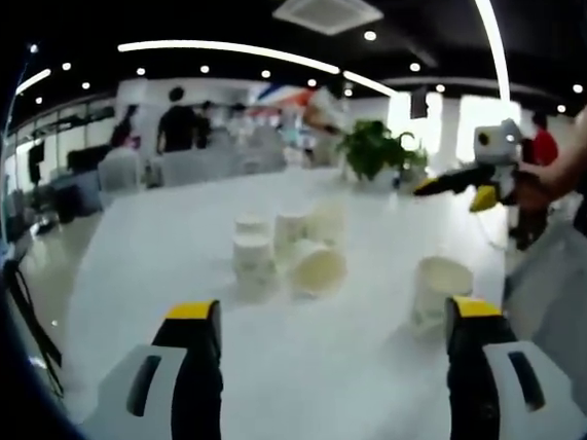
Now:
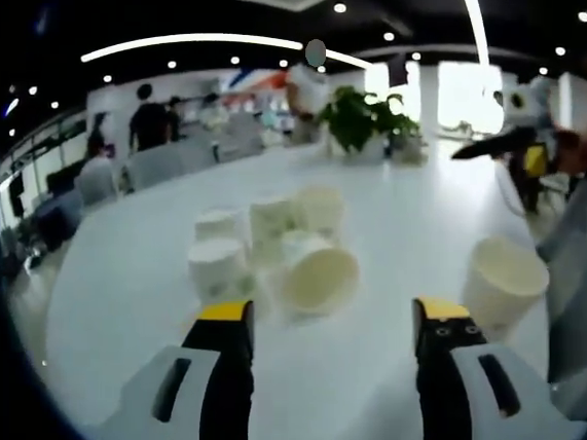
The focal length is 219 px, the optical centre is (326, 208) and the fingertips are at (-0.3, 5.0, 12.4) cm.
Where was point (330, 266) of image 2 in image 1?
[325, 264]
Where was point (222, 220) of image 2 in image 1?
[255, 224]
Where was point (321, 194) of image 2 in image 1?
[330, 215]
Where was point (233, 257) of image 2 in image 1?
[266, 247]
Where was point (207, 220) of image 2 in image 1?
[244, 222]
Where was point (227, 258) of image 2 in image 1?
[262, 246]
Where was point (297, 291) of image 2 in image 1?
[300, 278]
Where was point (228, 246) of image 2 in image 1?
[262, 240]
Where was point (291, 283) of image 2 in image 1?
[297, 272]
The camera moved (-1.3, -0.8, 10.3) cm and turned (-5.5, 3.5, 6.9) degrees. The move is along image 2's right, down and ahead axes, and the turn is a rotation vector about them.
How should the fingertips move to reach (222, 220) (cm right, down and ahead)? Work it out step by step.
Same point in image 1: (255, 224)
Lens distortion: too large to triangulate
Estimated depth ≈ 22.5 cm
Right of the camera ≈ -11.7 cm
Down from the camera ≈ 1.4 cm
Offset = (right, down, depth) - fingertips = (-11.7, 1.4, 22.5) - (-0.3, 5.0, 12.4) = (-11.4, -3.6, 10.1) cm
Between the fingers? no
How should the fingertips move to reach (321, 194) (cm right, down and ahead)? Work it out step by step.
Same point in image 1: (330, 215)
Lens distortion: small
With the camera's turn undone = (330, 215) rotated by (5.5, -3.5, -6.9) degrees = (316, 194)
Parallax in x = 316 - 321 = -5 px, too small to triangulate
Estimated depth ≈ 29.4 cm
Right of the camera = (x - centre x) · depth / focal length = (321 - 326) · 29.4 / 219 = -0.7 cm
Down from the camera = (y - centre y) · depth / focal length = (194 - 208) · 29.4 / 219 = -1.9 cm
Offset = (right, down, depth) - fingertips = (-0.7, -1.9, 29.4) - (-0.3, 5.0, 12.4) = (-0.4, -6.9, 17.0) cm
Between the fingers? no
